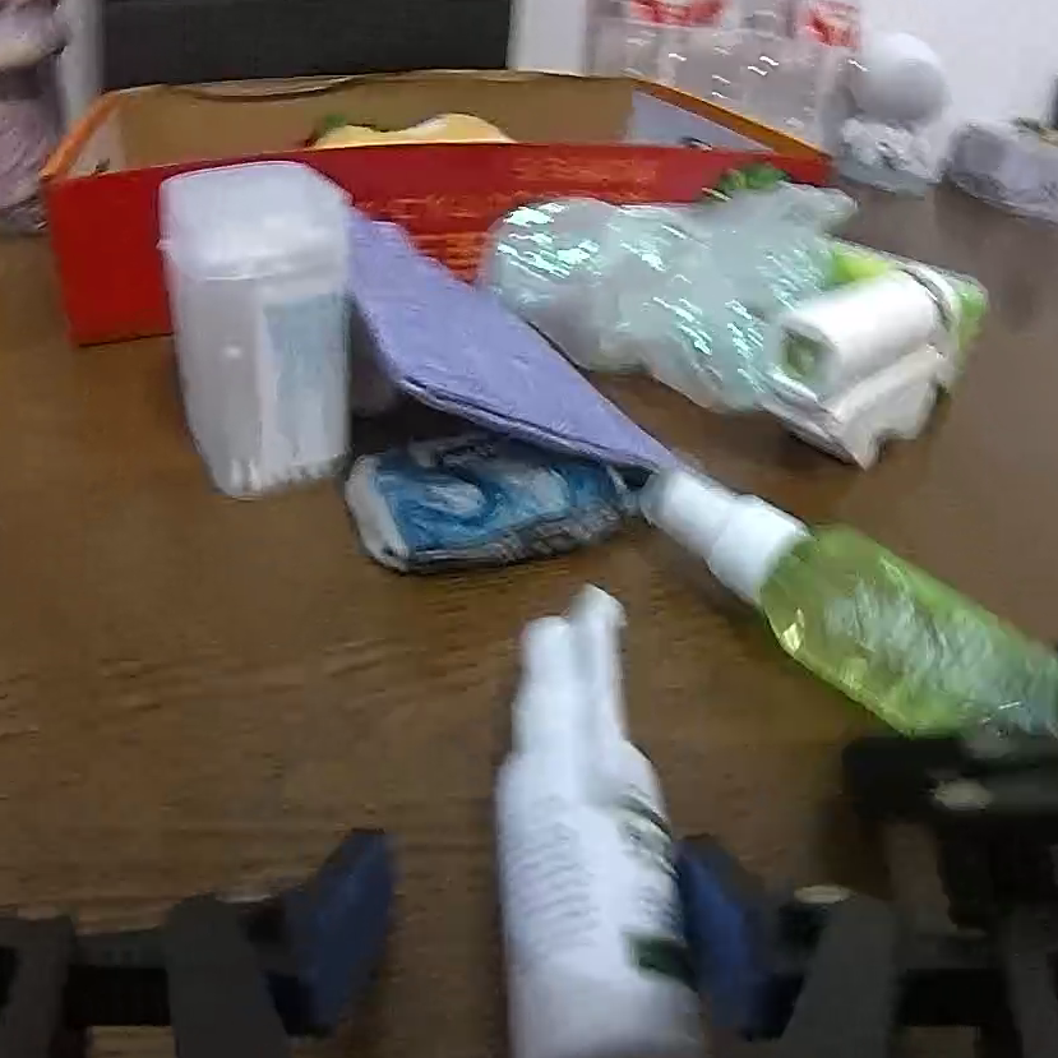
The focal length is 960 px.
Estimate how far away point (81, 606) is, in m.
0.22
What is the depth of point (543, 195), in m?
0.35
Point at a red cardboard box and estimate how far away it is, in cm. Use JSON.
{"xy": [573, 148], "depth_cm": 33.8}
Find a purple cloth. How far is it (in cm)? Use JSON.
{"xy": [453, 345], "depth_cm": 23.8}
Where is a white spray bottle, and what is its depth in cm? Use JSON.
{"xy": [601, 1007], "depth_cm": 11.8}
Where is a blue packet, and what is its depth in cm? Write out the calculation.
Location: (474, 500)
Edge pixels: (354, 521), (621, 475)
Apparent size = sqrt((621 - 354)^2 + (521 - 475)^2) = 271 px
Real size ≈ 7.1 cm
Distance from the camera = focal length * real size / apparent size = 960 * 7.1 / 271 = 25.2 cm
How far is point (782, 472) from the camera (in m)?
0.29
